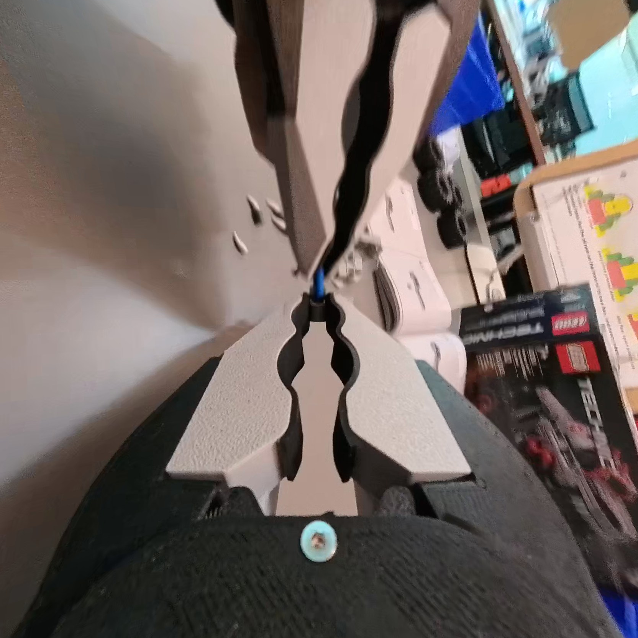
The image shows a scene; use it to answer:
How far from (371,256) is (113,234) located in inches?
7.37

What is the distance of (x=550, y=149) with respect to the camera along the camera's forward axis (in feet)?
5.155

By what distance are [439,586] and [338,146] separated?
0.402 feet

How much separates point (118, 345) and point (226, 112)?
6.76 inches

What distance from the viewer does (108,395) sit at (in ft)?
0.423

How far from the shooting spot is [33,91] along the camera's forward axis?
0.137 m

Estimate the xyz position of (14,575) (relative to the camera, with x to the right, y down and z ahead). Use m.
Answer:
(-0.100, 0.085, 0.099)

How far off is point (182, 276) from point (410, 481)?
0.148 m

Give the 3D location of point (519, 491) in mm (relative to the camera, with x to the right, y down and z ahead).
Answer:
(39, 34, 60)

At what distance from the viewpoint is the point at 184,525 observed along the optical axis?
5.0cm

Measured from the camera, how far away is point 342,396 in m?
0.081

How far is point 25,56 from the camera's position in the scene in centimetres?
13.8

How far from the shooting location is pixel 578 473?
31.1cm

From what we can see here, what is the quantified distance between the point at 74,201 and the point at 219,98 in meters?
0.129

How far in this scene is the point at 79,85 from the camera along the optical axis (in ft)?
0.495

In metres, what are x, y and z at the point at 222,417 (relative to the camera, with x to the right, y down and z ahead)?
(-0.023, 0.024, 0.074)

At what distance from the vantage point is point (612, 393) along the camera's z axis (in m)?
0.290
